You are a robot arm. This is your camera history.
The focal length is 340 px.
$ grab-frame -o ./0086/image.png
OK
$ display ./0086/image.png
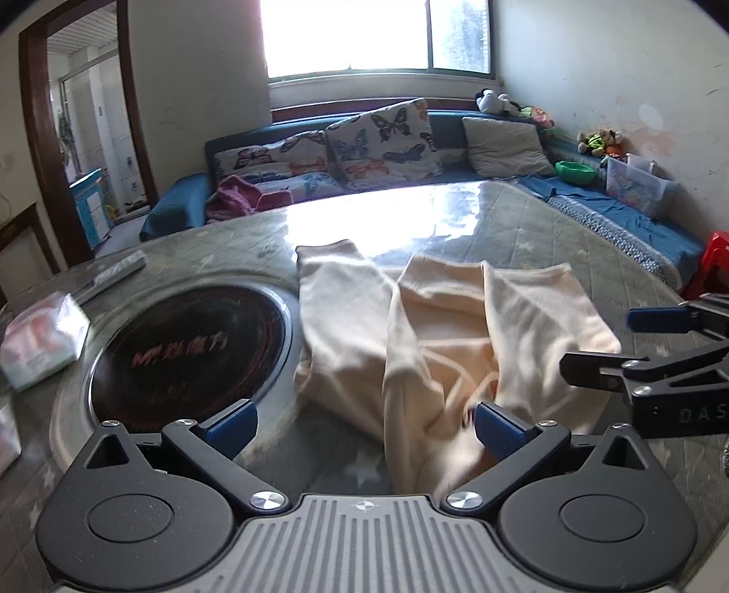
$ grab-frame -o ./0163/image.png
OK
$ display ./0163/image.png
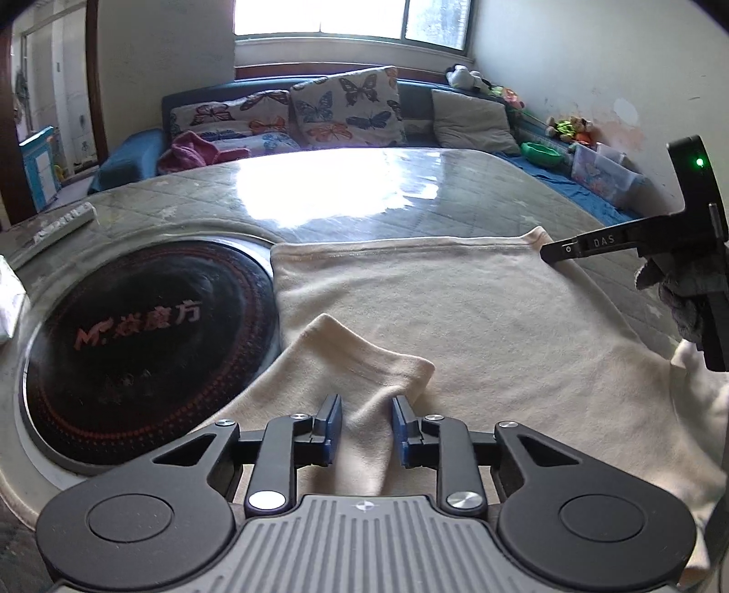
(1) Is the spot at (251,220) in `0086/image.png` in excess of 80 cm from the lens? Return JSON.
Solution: {"estimate": false}
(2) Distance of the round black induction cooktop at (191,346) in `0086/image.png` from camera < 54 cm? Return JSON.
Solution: {"estimate": true}
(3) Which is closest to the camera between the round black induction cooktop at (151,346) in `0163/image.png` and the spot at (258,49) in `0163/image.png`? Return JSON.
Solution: {"estimate": "round black induction cooktop at (151,346) in `0163/image.png`"}
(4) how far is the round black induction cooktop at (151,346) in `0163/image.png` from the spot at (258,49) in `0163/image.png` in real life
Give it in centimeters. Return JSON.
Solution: {"estimate_cm": 256}
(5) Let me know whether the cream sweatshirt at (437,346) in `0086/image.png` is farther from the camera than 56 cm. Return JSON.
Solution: {"estimate": false}
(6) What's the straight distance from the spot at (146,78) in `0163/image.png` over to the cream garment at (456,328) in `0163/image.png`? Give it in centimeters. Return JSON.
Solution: {"estimate_cm": 199}
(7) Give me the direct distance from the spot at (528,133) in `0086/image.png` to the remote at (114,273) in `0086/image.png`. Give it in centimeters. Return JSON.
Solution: {"estimate_cm": 242}
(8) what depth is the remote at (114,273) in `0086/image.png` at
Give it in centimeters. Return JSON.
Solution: {"estimate_cm": 42}
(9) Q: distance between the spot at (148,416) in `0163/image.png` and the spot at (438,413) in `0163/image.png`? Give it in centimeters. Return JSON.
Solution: {"estimate_cm": 17}
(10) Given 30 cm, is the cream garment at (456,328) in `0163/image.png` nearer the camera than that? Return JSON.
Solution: {"estimate": true}
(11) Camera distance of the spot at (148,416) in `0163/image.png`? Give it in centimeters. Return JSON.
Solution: {"estimate_cm": 17}
